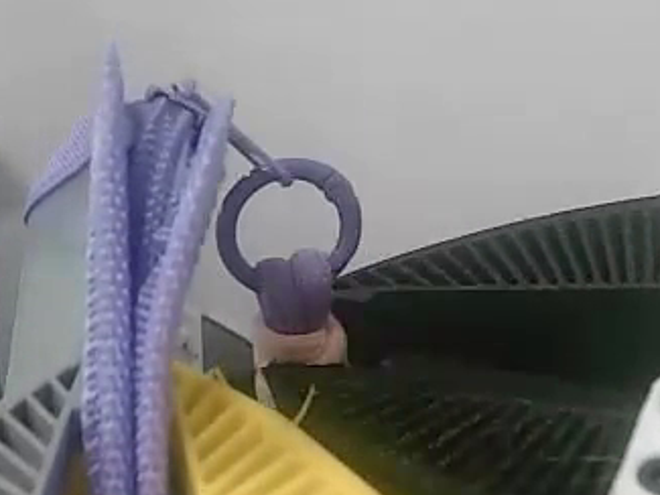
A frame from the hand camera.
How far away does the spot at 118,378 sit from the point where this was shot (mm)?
~108 mm

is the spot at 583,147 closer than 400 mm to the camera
no

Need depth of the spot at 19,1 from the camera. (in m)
~1.556 m

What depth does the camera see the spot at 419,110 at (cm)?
~96.3 cm

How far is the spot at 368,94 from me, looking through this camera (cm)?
~101.1 cm

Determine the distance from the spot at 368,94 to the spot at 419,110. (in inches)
~2.9 in

